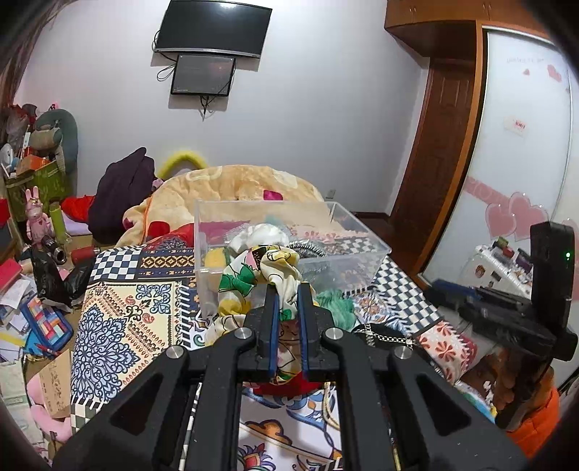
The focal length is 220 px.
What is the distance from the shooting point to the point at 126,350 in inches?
6.54

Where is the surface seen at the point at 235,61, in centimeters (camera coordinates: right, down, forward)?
(-36.1, -113.7, 110.9)

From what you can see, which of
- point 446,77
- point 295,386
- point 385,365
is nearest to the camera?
point 385,365

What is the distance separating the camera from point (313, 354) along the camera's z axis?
0.070 metres

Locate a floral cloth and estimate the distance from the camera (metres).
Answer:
[257,275], 0.129 metres

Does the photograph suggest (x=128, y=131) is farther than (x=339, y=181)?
No

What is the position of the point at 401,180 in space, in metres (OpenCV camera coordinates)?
(1.254, -0.601, 2.245)

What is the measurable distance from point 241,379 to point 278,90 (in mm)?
1716

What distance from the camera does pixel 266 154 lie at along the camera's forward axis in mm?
1624

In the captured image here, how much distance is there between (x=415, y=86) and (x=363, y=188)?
1351 millimetres

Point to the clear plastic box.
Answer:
(347,270)

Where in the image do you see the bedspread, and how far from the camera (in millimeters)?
[123,315], 201 millimeters

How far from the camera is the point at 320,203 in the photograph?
404 mm

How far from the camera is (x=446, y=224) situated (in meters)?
1.202

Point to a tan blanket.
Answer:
[232, 188]

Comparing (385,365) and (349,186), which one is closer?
(385,365)

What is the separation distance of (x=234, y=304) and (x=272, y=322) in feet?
0.170

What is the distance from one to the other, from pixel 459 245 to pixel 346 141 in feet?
4.184

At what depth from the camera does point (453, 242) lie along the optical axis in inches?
45.31

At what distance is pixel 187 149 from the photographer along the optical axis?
137.1cm

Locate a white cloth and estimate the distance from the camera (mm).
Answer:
(262, 234), 291 mm

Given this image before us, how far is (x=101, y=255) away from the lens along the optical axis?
0.270 metres
